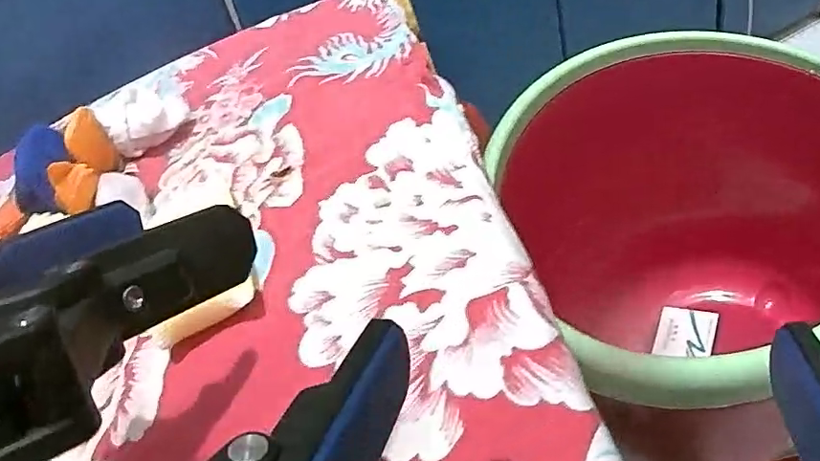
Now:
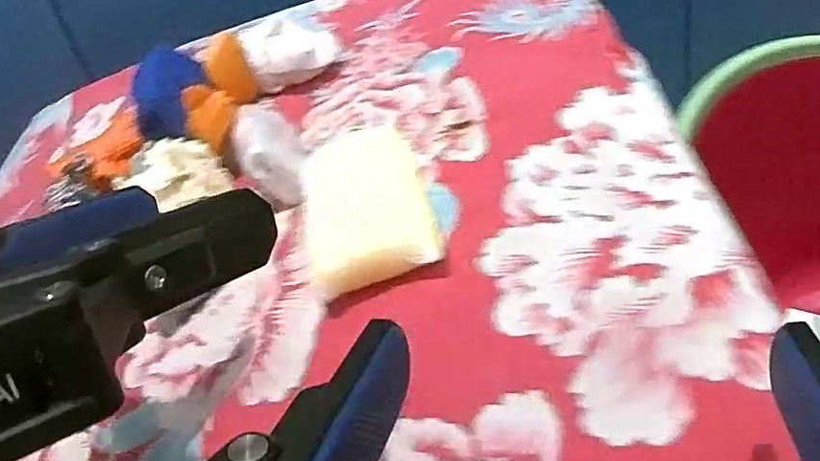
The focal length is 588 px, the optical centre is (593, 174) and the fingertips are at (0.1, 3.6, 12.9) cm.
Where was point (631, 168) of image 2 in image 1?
[423, 198]
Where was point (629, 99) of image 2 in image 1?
[430, 129]
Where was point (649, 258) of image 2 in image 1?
[433, 284]
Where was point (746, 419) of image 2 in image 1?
[511, 434]
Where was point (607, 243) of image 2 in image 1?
[396, 272]
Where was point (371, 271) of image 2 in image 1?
[201, 318]
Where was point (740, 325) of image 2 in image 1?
[511, 343]
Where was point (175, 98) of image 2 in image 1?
[44, 174]
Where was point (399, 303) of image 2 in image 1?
[225, 345]
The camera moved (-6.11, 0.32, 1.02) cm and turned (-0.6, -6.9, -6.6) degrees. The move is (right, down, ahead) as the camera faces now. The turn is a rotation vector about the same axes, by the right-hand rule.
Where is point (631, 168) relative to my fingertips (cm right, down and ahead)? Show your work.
Match in image 1: (423, 198)
Lens distortion: small
Corrected for the turn = (423, 198) rotated by (0.6, 6.9, 6.6) degrees = (496, 176)
Disparity in x = 496 - 631 = -135 px
Pixels from centre = 496 - 593 = -97 px
Depth = (focal length * move right - pixels from centre * move ahead) / disparity = (588 * (-6.11) - (-97) * 1.02) / (-135) = (-3592.68 - (-98.94)) / (-135) = -3493.74 / (-135) = 25.9 cm
Right of the camera = (x - centre x) * depth / focal length = (631 - 593) * 25.9 / 588 = 1.7 cm
Down from the camera = (y - centre y) * depth / focal length = (168 - 174) * 25.9 / 588 = -0.3 cm
From the fingertips = (right, down, depth) - fingertips = (1.7, -0.3, 25.9) - (0.1, 3.6, 12.9) = (1.6, -3.9, 13.0) cm
Would the fingertips close on that exact spot? no
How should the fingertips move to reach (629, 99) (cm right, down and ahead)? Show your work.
Match in image 1: (430, 129)
Lens distortion: small
Corrected for the turn = (430, 129) rotated by (0.6, 6.9, 6.6) degrees = (510, 110)
Disparity in x = 510 - 629 = -119 px
Pixels from centre = 510 - 593 = -83 px
Depth = (focal length * move right - pixels from centre * move ahead) / disparity = (588 * (-6.11) - (-83) * 1.02) / (-119) = (-3592.68 - (-84.66)) / (-119) = -3508.02 / (-119) = 29.5 cm
Right of the camera = (x - centre x) * depth / focal length = (629 - 593) * 29.5 / 588 = 1.8 cm
Down from the camera = (y - centre y) * depth / focal length = (99 - 174) * 29.5 / 588 = -3.8 cm
From the fingertips = (right, down, depth) - fingertips = (1.8, -3.8, 29.5) - (0.1, 3.6, 12.9) = (1.7, -7.4, 16.6) cm
Would the fingertips close on that exact spot? no
